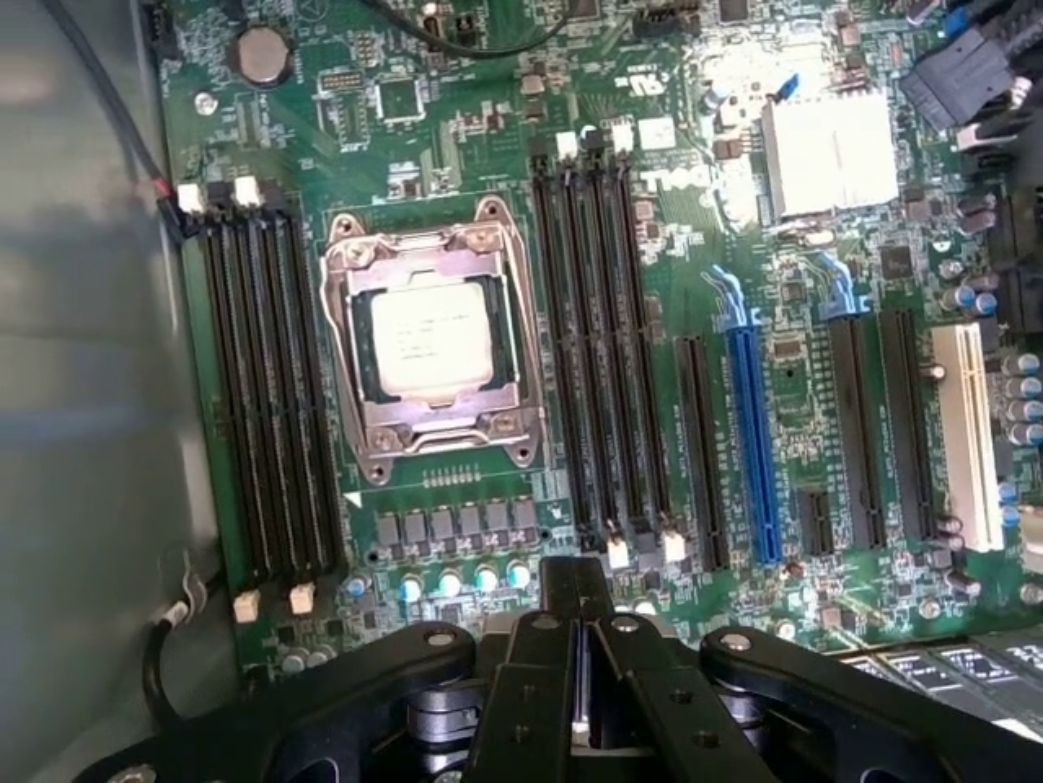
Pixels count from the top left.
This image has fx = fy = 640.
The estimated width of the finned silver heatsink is 4.6 centimeters.
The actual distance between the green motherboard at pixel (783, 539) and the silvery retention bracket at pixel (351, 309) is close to 18.8 centimeters.
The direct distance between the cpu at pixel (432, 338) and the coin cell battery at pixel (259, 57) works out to 12.3 centimeters.
